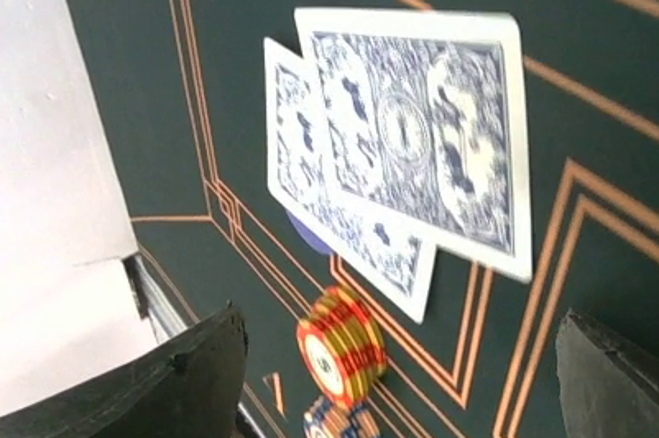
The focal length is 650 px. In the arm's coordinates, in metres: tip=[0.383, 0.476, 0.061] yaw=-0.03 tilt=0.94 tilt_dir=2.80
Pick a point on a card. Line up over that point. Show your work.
Card: at (383, 250)
Where the gripper would land: (506, 269)
Offset right in the picture ≈ -0.051 m
Offset up in the picture ≈ -0.022 m, after correcting for the viewing angle (in raw pixels, the point is above the landing spot)
Picture right, in the arm's axes = (cos(yaw), sin(yaw)) = (cos(-0.03), sin(-0.03)) = (1.000, -0.030)
Picture up, in the arm's axes = (-sin(yaw), cos(yaw)) = (0.030, 1.000)
Move = offset right · picture right + offset up · picture up = -0.051 · (1.000, -0.030) + (-0.022) · (0.030, 1.000) = (-0.052, -0.020) m
Target = tip + move = (0.383, 0.476) + (-0.052, -0.020) = (0.331, 0.456) m
Length of the move = √((-0.052)² + (-0.020)²) = 0.056 m
Already lined up (within 0.02 m)? 0.056 ≥ 0.02, so no
